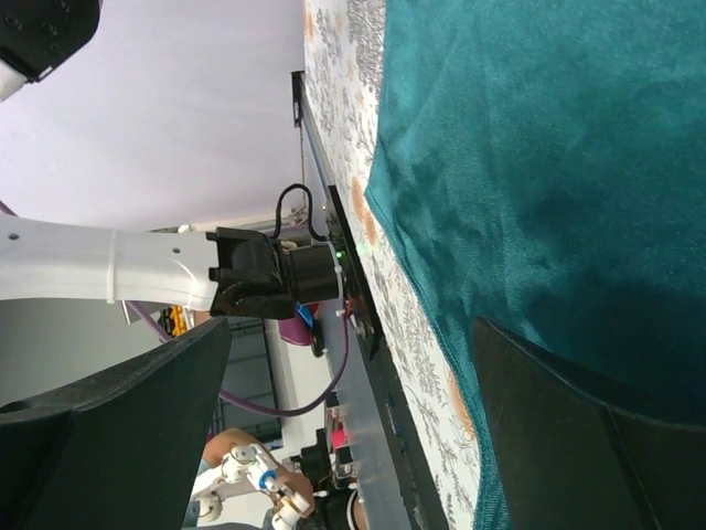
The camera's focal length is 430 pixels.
distance camera the surface at (535, 35)
Report lengths in cm. A rough figure will do.
Answer:
Around 12 cm.
How far away from the viewer does the surface at (448, 311) sit in cm? A rough figure will do.
Answer:
Around 22 cm.
So which is further, the surface at (555, 178) or the surface at (40, 343)?
Answer:
The surface at (40, 343).
Is the gap between the camera and the surface at (650, 160) smaller than 5 cm? (Y/N)
Answer:
N.
I'm trying to figure out if the surface at (527, 425) or the surface at (73, 470) is closer to the camera. Which?
Answer:
The surface at (73, 470).
how far away is the surface at (650, 160) from the surface at (40, 343)
Report lengths in cm. A rough figure will do.
Answer:
Around 324 cm.
How far is the surface at (535, 35) to the surface at (555, 178) in cm? A rough figure will do.
Answer:
Around 4 cm.
